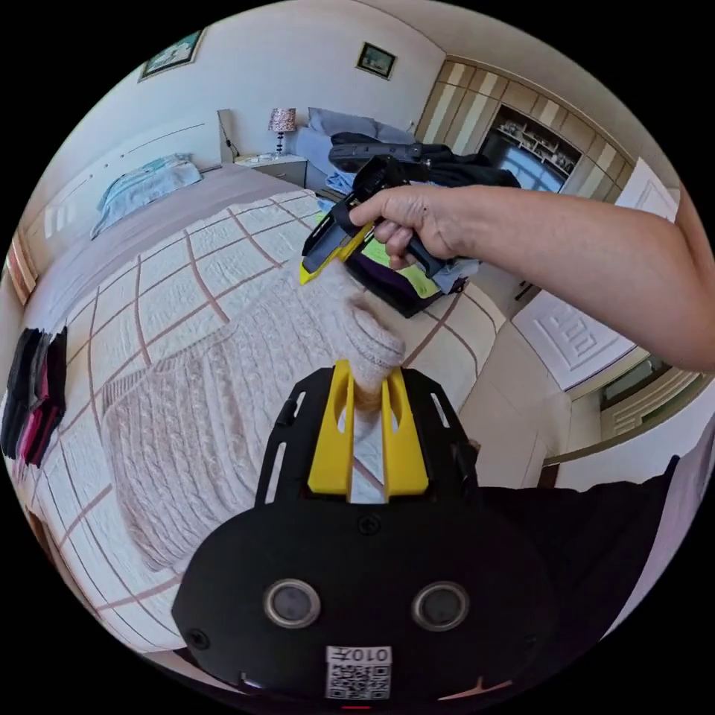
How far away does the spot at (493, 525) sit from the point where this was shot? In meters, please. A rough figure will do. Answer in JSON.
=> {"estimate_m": 0.04}
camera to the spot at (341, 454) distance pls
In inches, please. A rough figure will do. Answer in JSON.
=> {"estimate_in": 3}
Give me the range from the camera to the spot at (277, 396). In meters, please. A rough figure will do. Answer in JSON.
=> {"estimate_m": 0.29}
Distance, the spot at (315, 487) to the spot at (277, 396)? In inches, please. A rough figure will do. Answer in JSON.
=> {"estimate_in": 10}
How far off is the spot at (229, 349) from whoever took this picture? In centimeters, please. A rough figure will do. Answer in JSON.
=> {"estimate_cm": 33}
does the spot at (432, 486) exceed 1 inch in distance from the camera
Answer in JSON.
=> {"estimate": true}
